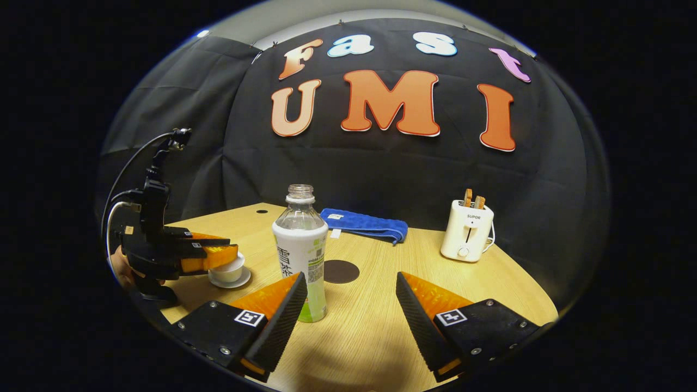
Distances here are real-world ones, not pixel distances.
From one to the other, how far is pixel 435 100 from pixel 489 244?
1.770 ft

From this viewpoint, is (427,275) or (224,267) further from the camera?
(427,275)

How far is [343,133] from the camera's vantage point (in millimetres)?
538

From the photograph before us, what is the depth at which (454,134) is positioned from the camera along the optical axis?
1.348ft

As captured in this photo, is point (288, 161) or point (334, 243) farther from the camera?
point (288, 161)

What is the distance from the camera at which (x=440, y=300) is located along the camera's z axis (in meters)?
0.084

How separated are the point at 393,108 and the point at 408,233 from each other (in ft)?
1.456

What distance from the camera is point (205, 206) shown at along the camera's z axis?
79.0 cm

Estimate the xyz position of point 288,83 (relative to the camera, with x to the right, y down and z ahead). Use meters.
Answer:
(-0.278, -0.600, 0.582)

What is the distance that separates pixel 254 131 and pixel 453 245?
0.930 metres

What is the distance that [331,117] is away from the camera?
21.27 inches

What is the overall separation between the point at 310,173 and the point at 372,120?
1.007 feet

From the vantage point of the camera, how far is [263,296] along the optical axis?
0.091 m

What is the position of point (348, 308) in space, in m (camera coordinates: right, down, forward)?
(-0.003, 0.184, 0.215)

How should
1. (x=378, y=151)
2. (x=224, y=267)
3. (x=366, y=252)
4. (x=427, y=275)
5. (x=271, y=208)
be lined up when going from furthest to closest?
(x=271, y=208), (x=378, y=151), (x=366, y=252), (x=427, y=275), (x=224, y=267)

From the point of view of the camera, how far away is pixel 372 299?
23.6 centimetres

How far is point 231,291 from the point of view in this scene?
0.203 metres

